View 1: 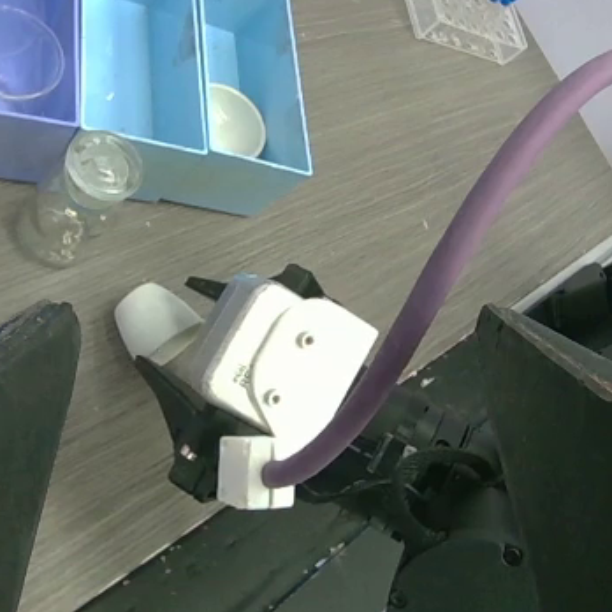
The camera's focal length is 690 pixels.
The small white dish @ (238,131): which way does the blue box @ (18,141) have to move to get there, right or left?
right
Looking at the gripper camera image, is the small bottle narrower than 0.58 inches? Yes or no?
no
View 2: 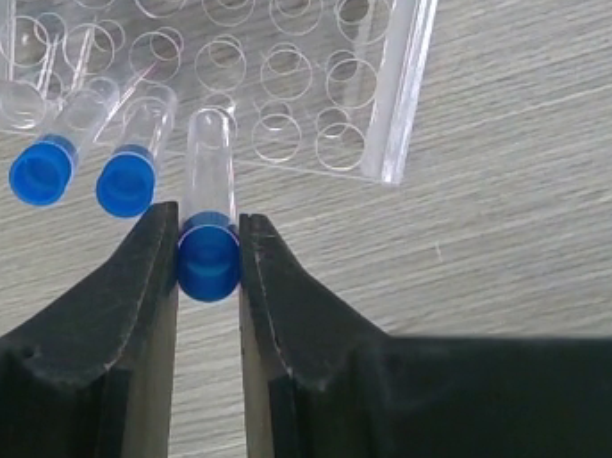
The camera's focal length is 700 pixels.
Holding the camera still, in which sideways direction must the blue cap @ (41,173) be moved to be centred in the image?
right
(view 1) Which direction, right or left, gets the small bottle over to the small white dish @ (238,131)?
right
